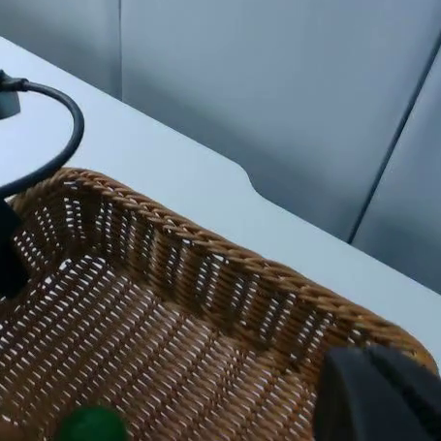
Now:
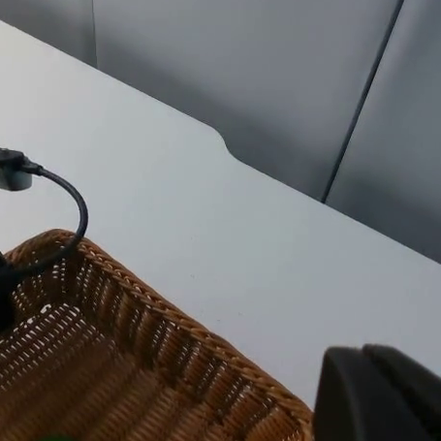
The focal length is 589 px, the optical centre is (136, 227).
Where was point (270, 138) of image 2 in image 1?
[296, 176]
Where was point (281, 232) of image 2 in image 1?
[306, 274]
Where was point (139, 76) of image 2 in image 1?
[163, 109]
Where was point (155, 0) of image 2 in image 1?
[182, 35]
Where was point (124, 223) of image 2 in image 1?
hidden
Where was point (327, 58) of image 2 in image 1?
[357, 98]
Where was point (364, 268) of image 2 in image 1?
[393, 316]
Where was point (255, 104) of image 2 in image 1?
[281, 141]
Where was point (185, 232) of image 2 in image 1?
hidden
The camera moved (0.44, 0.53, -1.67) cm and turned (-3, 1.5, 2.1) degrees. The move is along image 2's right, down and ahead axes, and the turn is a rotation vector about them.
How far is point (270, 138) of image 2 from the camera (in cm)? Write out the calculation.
Same point in image 1: (296, 176)
Lens distortion: small
With the camera's turn undone = (296, 176) rotated by (3, -1.5, -2.1) degrees = (278, 140)
Disparity in x = 278 − 270 = 8 px, too small to triangulate
Depth by eye ≈ 73.2 cm
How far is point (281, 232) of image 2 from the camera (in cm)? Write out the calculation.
Same point in image 1: (306, 274)
Lens distortion: small
With the camera's turn undone = (306, 274) rotated by (3, -1.5, -2.1) degrees = (290, 237)
Disparity in x = 290 − 281 = 9 px, too small to triangulate
Depth by eye ≈ 66.3 cm
